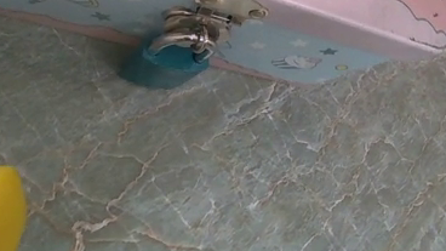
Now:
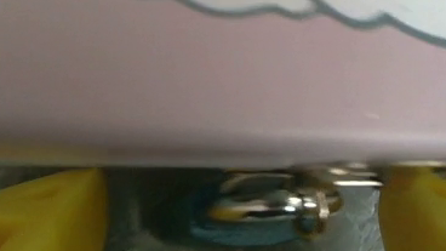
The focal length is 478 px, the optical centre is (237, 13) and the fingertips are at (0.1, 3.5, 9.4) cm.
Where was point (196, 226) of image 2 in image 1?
[148, 54]
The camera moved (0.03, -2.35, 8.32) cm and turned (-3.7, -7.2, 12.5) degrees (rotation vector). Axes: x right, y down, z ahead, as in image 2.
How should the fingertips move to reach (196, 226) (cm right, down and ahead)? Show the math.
Match in image 1: (148, 54)
Lens distortion: small
Corrected for the turn = (148, 54) rotated by (3.7, 7.2, -12.5) degrees = (216, 34)
Shift in y = 34 − 226 = -192 px
Pixels from centre = 34 − 13 = 21 px
Depth = (focal length × move down − pixels from centre × move ahead) ÷ shift = (478 × (-2.35) − 21 × 8.32) ÷ (-192) = (-1123.3 − 174.72) ÷ (-192) = -1298.02 ÷ (-192) = 6.8 cm
Right of the camera = (x − centre x) × depth ÷ focal length = (196 − 237) × 6.8 ÷ 478 = -0.6 cm
Down from the camera = (y − centre y) × depth ÷ focal length = (226 − 13) × 6.8 ÷ 478 = 3.0 cm
From the fingertips = (right, down, depth) − fingertips = (-0.6, 3.0, 6.8) − (0.1, 3.5, 9.4) = (-0.7, -0.5, -2.6) cm
Is that point where the fingertips would close? maybe
